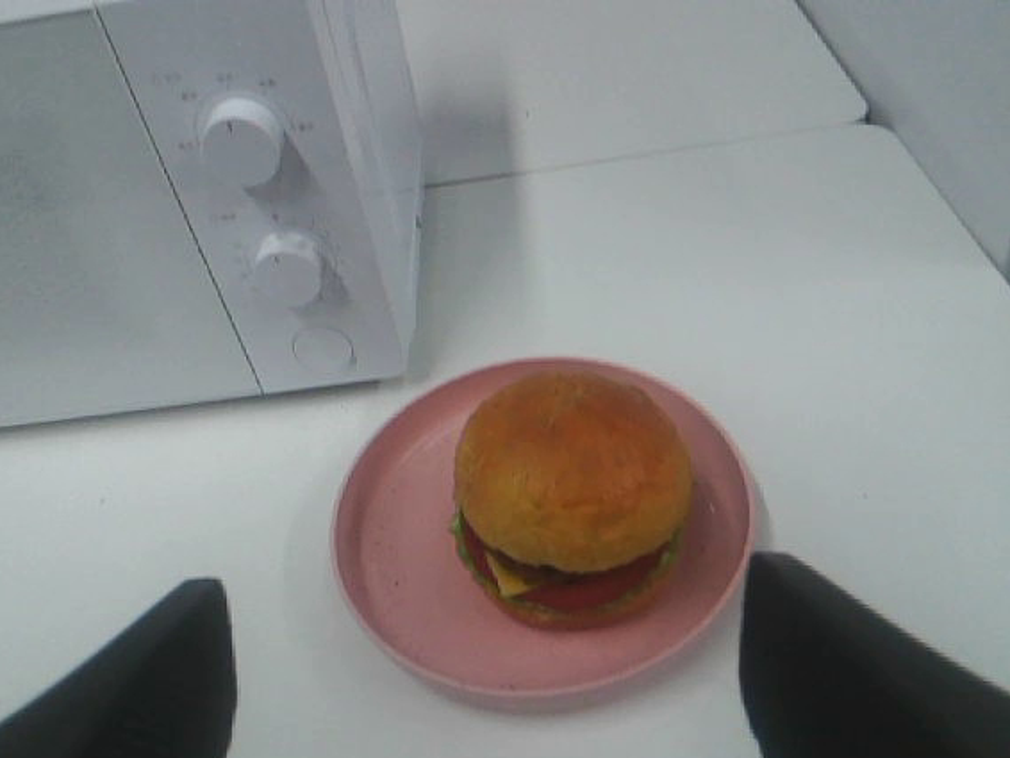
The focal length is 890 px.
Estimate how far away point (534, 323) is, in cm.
58.0
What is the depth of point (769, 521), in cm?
45.2
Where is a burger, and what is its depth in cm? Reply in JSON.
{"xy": [575, 491], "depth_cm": 35.7}
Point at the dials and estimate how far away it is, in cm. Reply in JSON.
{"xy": [247, 140], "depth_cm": 41.5}
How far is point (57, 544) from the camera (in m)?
0.51
